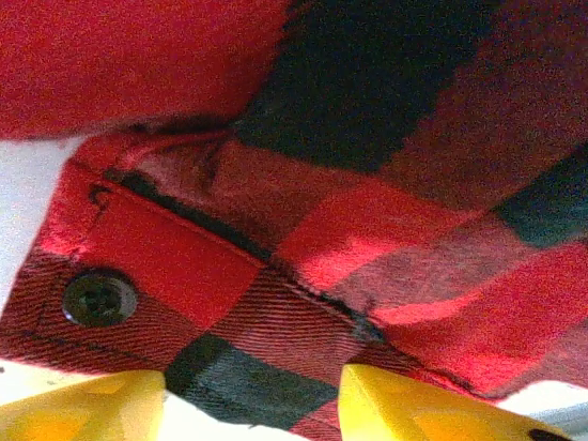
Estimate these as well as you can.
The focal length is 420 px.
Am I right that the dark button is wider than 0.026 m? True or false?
False.
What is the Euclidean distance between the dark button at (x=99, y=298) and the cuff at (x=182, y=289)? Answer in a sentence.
It's about 0.014 m.
